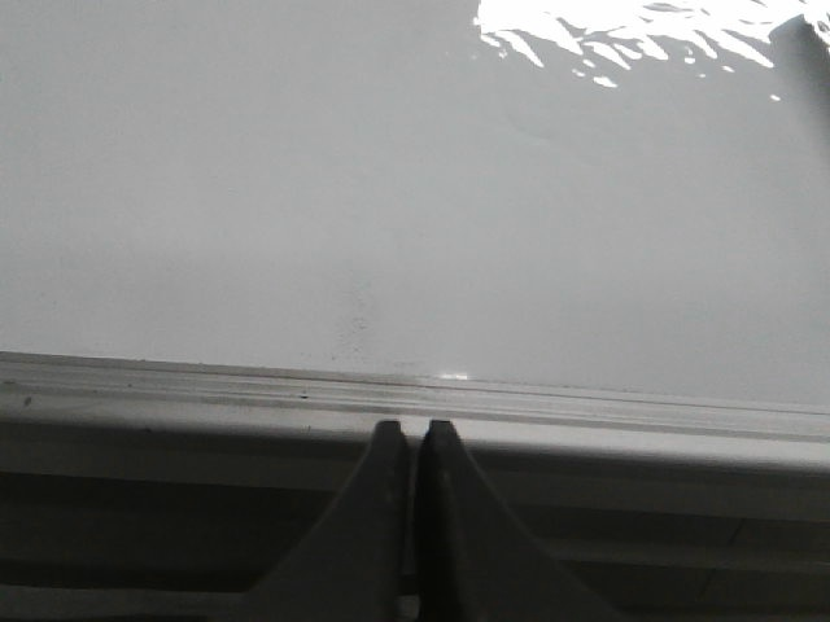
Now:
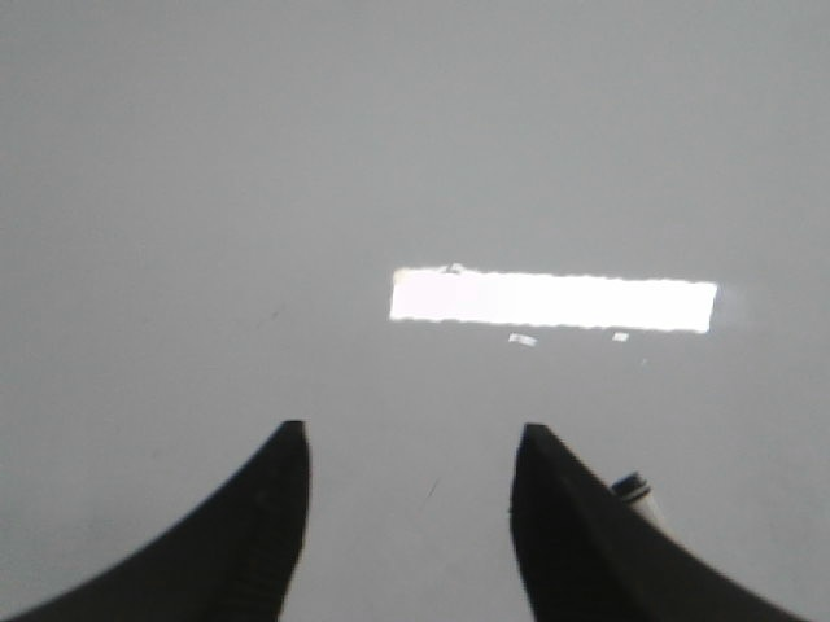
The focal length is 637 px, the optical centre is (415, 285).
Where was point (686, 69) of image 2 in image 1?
out of view
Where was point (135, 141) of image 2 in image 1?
out of view
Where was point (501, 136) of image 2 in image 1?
out of view
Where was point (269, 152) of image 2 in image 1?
out of view
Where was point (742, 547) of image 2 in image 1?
out of view
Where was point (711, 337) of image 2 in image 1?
out of view
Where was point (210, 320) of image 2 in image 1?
out of view
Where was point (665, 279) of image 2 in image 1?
out of view
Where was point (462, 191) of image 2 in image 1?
out of view
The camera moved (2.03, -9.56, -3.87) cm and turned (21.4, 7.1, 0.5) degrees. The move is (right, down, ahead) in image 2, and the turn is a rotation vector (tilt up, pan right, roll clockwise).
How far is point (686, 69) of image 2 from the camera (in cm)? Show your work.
Match in image 1: out of view, so can't triangulate
Estimated depth ≈ 39.4 cm
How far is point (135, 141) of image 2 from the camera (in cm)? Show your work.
Match in image 1: out of view, so can't triangulate
Estimated depth ≈ 31.4 cm
